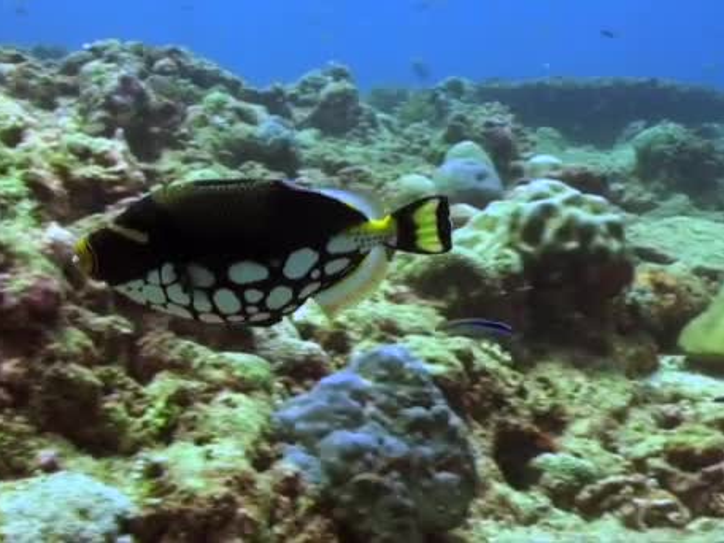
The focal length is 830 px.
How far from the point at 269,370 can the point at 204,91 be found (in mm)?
11001

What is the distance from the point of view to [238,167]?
10.0 metres

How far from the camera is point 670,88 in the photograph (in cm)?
2953

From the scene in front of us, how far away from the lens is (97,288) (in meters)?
4.07

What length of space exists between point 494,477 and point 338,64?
15.0m

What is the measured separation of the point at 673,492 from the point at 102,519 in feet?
11.6

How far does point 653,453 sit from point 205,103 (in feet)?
26.8

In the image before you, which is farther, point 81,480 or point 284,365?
point 284,365

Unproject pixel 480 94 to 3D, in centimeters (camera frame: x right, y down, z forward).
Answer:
(379, -569, 2674)

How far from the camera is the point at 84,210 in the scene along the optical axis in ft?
16.4

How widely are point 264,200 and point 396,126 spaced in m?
15.4

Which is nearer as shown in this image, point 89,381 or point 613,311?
point 89,381

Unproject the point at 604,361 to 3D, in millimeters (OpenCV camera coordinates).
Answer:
(1837, 682, 6374)

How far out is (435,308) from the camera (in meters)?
6.11

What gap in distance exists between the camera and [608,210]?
694 centimetres

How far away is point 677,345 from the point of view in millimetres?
7318

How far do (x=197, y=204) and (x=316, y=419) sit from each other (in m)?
1.88

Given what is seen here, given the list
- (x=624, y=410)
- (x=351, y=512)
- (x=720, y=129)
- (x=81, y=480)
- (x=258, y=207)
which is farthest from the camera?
(x=720, y=129)

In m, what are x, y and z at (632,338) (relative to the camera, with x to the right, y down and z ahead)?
(2.20, 0.55, 6.84)

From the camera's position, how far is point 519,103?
27388 millimetres

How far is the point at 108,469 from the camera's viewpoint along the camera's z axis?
11.5 ft

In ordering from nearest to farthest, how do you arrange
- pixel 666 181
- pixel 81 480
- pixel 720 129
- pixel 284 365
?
1. pixel 81 480
2. pixel 284 365
3. pixel 666 181
4. pixel 720 129
